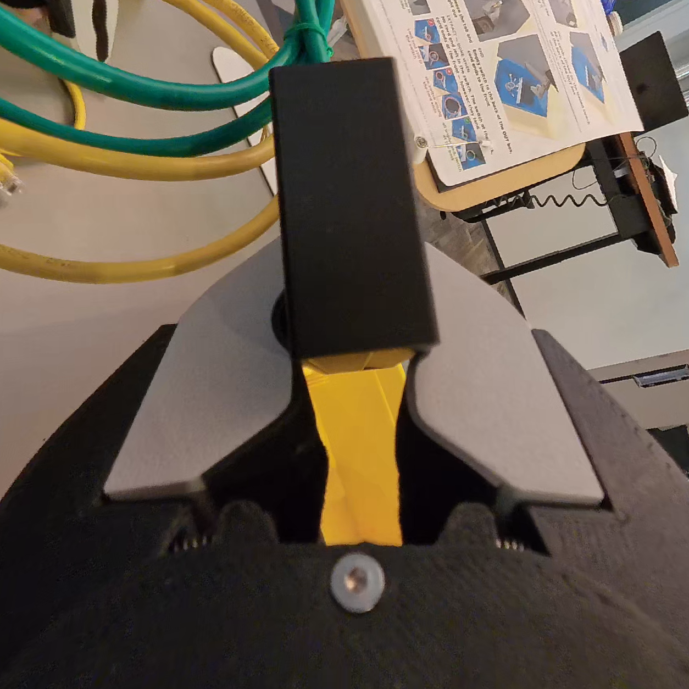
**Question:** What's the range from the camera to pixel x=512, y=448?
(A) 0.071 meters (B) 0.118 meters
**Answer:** (A) 0.071 meters

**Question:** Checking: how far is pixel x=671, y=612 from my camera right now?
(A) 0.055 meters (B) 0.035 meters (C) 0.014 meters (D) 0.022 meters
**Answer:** (A) 0.055 meters

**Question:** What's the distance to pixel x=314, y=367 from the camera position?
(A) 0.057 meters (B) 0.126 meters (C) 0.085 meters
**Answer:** (C) 0.085 meters

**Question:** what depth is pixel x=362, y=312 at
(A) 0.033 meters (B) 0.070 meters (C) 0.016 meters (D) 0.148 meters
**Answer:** (B) 0.070 meters

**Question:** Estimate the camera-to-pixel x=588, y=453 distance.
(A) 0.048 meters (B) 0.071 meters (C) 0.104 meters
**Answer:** (B) 0.071 meters

